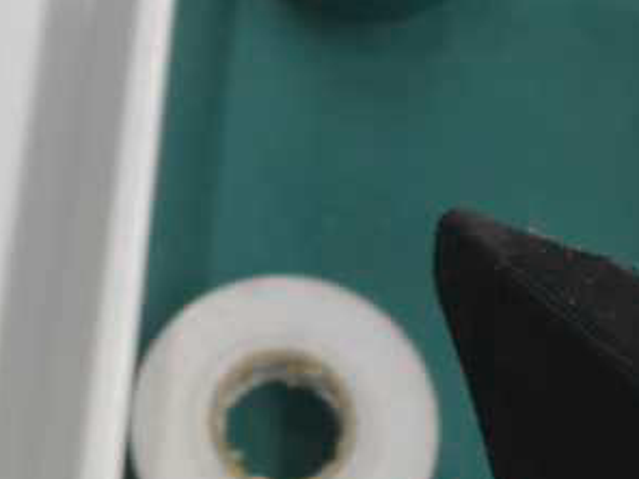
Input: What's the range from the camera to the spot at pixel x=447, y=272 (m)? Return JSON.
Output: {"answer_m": 0.16}
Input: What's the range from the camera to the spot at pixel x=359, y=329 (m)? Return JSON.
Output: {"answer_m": 0.35}
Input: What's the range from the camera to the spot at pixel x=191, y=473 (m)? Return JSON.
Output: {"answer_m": 0.34}
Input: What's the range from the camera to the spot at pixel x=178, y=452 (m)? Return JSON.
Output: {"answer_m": 0.34}
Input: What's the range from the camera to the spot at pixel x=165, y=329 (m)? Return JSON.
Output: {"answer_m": 0.37}
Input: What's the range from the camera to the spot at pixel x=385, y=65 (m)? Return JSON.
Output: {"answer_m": 0.40}
